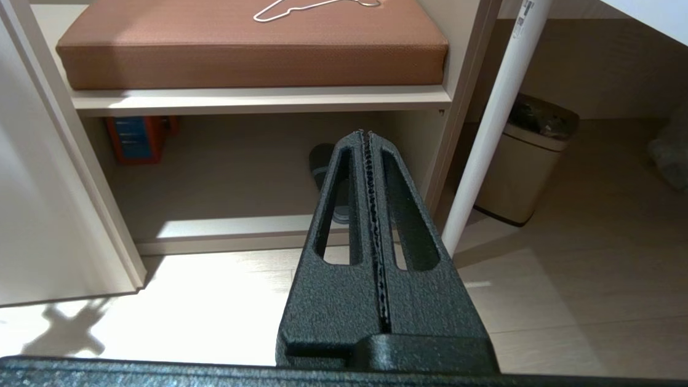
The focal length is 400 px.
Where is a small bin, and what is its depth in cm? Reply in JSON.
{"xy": [541, 127], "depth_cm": 90.9}
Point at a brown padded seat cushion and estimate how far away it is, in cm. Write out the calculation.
Pixel: (166, 34)
Opposite edges: (68, 29), (433, 23)
Span in pixels = √((433 − 68)² + (29 − 23)²) = 365 px
Physical span ≈ 67.0 cm
Depth = focal length × physical span / span in pixels = 400 × 67.0 / 365 = 73.4 cm
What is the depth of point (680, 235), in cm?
107.2
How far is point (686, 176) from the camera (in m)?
1.197
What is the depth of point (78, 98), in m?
0.693
